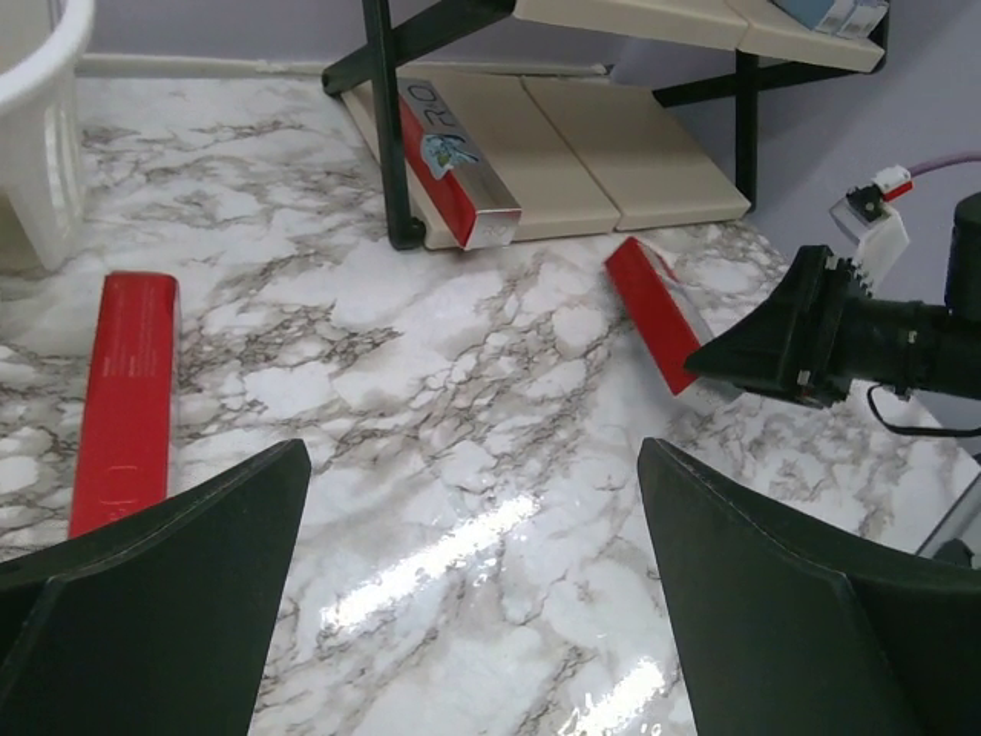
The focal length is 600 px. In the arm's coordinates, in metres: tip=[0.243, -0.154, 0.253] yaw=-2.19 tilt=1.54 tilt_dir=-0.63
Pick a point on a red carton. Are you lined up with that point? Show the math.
Red carton: pixel (124, 448)
Spot straight below the gripper: (325, 660)
Error right in the image: about -0.123 m
Error up in the image: about 0.079 m
Image right, in the arm's axes = (cos(yaw), sin(yaw)) = (cos(-2.19), sin(-2.19)) = (-0.580, -0.814)
Image up, in the arm's axes = (-sin(yaw), cos(yaw)) = (0.814, -0.580)
Move = error right * image right + error up * image up = -0.123 * (-0.580, -0.814) + 0.079 * (0.814, -0.580) = (0.136, 0.054) m
Goal = tip + move = (0.243, -0.154) + (0.136, 0.054) = (0.379, -0.100) m
Distance to move = sqrt(0.136^2 + 0.054^2) = 0.146 m
Lined up (within 0.02 m)? 0.146 >= 0.02, so no
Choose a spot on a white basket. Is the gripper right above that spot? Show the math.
White basket: pixel (28, 129)
Spot straight below the gripper: (325, 660)
Error right in the image: about -0.200 m
Error up in the image: about 0.200 m
Image right, in the arm's axes = (cos(yaw), sin(yaw)) = (cos(-2.19), sin(-2.19)) = (-0.580, -0.814)
Image up, in the arm's axes = (-sin(yaw), cos(yaw)) = (0.814, -0.580)
Move = error right * image right + error up * image up = -0.200 * (-0.580, -0.814) + 0.200 * (0.814, -0.580) = (0.279, 0.047) m
Goal = tip + move = (0.243, -0.154) + (0.279, 0.047) = (0.522, -0.107) m
Distance to move = sqrt(0.279^2 + 0.047^2) = 0.283 m
Lined up (within 0.02 m)? 0.283 >= 0.02, so no
